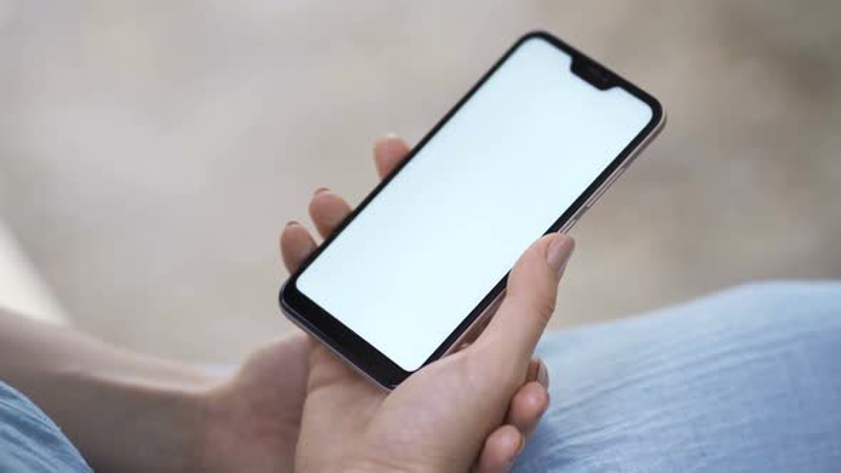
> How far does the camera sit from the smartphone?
51.0 cm
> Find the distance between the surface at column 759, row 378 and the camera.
47.5 cm
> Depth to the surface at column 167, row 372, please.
53.4 cm
